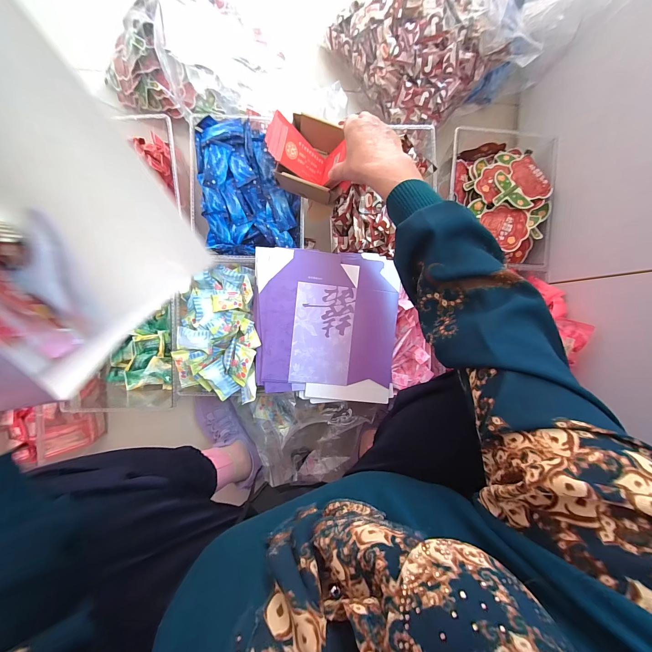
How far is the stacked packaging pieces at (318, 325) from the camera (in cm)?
47.9
